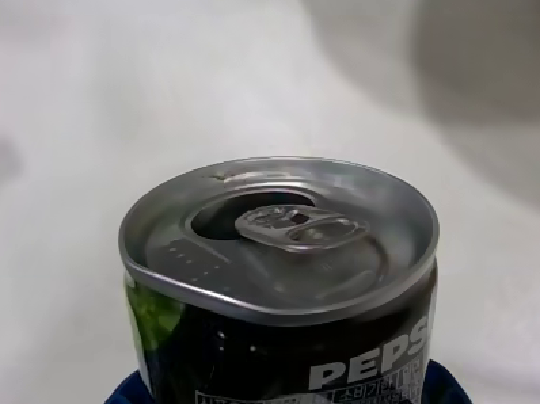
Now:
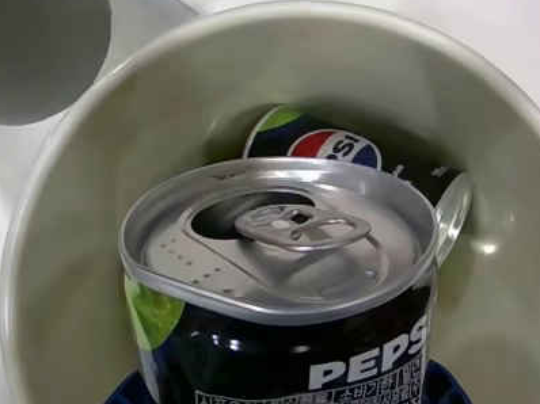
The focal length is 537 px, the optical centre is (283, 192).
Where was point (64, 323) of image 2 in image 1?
out of view
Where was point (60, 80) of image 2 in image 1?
out of view
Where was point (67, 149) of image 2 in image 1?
out of view
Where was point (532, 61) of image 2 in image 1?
out of view
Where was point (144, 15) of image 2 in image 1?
out of view
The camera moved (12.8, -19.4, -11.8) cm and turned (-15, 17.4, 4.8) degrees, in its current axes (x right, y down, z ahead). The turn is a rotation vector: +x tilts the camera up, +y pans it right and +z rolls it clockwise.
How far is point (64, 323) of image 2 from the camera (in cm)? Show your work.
Match in image 1: out of view, so can't triangulate
Estimated depth: about 20.9 cm
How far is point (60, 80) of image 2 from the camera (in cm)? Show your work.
Match in image 1: out of view, so can't triangulate
Estimated depth: about 36.8 cm
